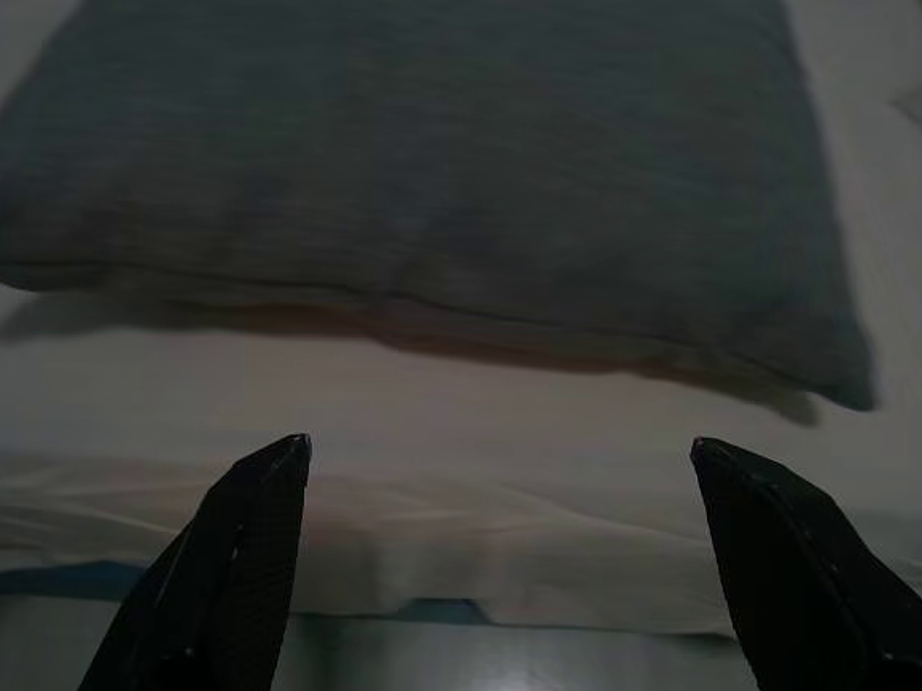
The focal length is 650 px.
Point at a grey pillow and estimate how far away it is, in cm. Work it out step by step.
Pixel: (585, 175)
Edges: (20, 89), (832, 205)
Apparent size = √((832 − 20)² + (205 − 89)²) = 820 px
True size ≈ 32.0 cm
Distance = focal length × true size / apparent size = 650 × 32.0 / 820 = 25.4 cm
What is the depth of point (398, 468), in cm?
29.2
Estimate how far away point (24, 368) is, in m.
0.325
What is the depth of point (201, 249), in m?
0.252
